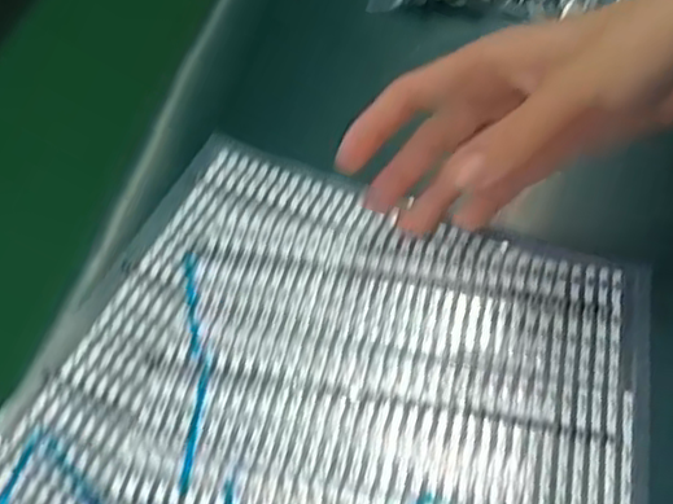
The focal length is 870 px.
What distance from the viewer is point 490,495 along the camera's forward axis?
365 millimetres

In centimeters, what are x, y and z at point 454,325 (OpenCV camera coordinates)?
(5.6, 3.4, 40.8)

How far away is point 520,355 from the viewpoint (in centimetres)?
39.8

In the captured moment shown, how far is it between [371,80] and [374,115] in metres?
0.184

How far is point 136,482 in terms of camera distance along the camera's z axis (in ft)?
1.255

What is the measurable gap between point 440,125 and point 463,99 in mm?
20

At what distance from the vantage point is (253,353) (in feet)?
1.344

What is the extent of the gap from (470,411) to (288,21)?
30.0 cm

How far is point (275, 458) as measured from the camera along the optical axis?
1.255 feet

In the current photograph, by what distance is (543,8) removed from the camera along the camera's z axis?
1.711 ft

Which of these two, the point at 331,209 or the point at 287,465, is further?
the point at 331,209

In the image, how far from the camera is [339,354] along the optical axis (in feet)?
1.343

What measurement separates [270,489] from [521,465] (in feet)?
0.345

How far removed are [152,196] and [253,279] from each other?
92mm

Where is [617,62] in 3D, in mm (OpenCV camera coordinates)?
(113, -76, 336)

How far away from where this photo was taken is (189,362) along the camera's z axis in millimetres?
411

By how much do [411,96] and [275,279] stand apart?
0.115 meters

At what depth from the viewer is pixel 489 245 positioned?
429mm

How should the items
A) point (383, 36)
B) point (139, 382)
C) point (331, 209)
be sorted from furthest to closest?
point (383, 36) > point (331, 209) > point (139, 382)

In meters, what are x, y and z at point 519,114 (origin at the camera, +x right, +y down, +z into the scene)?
(0.073, -0.055, 0.338)

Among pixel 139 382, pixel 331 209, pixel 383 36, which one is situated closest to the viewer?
pixel 139 382

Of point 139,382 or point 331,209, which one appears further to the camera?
point 331,209

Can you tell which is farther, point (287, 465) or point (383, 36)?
point (383, 36)
